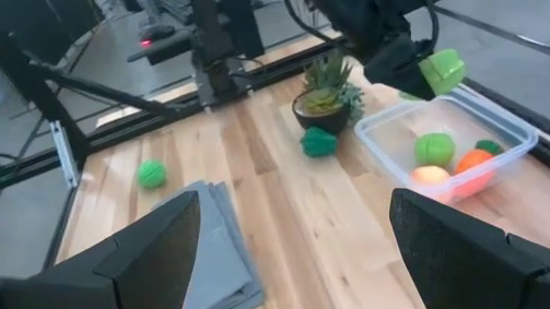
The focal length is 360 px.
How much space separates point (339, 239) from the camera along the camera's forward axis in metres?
0.468

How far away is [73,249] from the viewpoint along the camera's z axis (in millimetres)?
589

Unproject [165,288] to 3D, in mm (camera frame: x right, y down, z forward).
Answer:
(-24, 30, 79)

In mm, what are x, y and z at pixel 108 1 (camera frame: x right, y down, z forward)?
(-2547, -2345, 5245)

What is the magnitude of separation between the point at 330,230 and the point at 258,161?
0.206m

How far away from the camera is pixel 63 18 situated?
4.439 m

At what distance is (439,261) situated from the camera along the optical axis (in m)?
0.085

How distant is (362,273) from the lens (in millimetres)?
425

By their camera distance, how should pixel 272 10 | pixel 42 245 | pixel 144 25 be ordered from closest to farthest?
1. pixel 42 245
2. pixel 144 25
3. pixel 272 10

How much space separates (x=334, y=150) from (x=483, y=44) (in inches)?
88.79

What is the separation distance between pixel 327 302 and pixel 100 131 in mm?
696

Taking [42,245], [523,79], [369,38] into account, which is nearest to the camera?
[369,38]

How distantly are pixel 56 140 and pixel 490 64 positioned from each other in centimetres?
228.5

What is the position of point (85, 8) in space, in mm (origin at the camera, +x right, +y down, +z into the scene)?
(-2664, -2062, 4807)

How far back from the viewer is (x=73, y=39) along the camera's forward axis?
4630 mm

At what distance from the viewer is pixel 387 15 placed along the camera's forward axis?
0.399 metres

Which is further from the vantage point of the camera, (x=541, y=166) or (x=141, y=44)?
(x=141, y=44)

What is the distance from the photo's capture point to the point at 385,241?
44.8 cm

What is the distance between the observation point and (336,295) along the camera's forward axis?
0.414 metres

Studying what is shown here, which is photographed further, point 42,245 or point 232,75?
point 232,75

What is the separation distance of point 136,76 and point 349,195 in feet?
10.535

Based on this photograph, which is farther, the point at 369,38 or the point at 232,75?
the point at 232,75

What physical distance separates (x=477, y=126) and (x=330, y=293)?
0.346 meters
